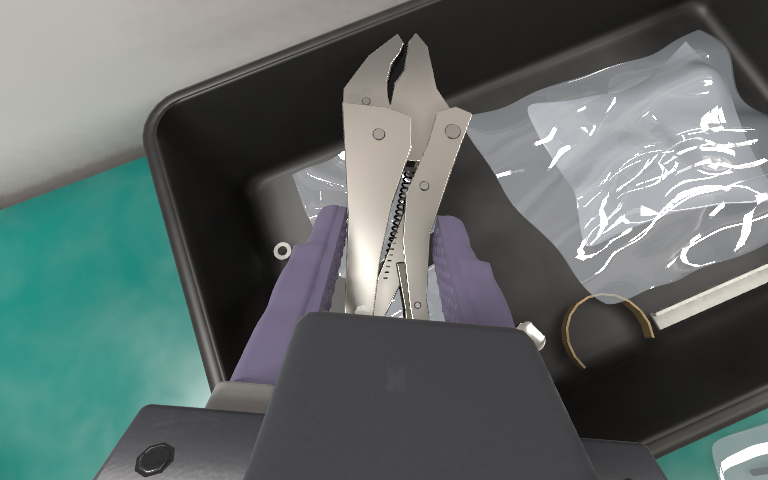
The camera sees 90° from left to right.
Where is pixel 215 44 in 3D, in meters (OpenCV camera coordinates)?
(-0.099, -0.115, 0.228)

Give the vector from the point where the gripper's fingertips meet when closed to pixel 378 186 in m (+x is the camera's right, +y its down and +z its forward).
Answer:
(-0.005, -0.017, -0.005)

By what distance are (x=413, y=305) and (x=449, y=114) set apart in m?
0.085

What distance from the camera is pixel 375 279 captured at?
0.515 ft

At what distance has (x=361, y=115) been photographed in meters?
0.168

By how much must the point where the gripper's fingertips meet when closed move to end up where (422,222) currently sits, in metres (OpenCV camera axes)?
(0.013, -0.002, -0.006)

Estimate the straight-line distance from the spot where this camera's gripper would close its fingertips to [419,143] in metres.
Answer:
0.039

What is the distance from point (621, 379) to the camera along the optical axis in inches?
7.68

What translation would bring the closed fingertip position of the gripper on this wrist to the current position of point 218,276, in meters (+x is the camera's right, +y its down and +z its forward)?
(-0.083, 0.023, 0.018)

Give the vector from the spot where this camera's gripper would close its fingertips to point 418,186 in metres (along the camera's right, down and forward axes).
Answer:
(0.012, -0.018, -0.004)

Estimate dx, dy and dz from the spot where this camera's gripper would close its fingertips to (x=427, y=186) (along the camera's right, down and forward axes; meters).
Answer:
(0.016, -0.018, -0.004)

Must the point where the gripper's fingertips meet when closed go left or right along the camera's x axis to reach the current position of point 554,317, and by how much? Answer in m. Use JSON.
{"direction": "right", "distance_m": 0.098}

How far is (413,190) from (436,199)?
1.0 centimetres

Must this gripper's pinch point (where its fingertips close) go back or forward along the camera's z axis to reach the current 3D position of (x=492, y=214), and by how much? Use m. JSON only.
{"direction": "forward", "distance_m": 0.079}

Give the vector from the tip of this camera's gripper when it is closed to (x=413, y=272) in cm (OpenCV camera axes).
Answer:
(0.9, 1.8, -1.0)

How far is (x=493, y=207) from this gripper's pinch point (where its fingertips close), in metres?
0.106

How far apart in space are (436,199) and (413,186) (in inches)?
0.44

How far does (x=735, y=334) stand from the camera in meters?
0.192

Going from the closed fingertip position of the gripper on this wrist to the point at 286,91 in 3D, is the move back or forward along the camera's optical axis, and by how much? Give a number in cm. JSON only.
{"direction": "forward", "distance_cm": 4.4}

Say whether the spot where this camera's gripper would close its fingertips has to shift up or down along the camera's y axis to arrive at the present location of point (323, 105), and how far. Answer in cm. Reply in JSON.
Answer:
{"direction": "up", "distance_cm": 7.5}
